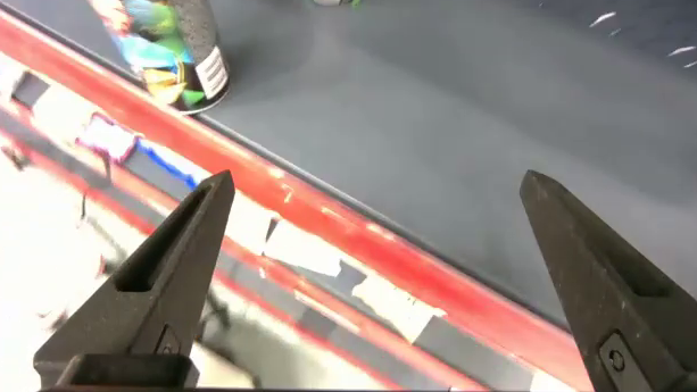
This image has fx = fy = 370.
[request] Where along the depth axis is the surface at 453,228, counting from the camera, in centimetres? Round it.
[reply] 27cm
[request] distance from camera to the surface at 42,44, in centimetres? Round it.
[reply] 33cm
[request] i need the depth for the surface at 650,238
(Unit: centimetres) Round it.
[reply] 29cm
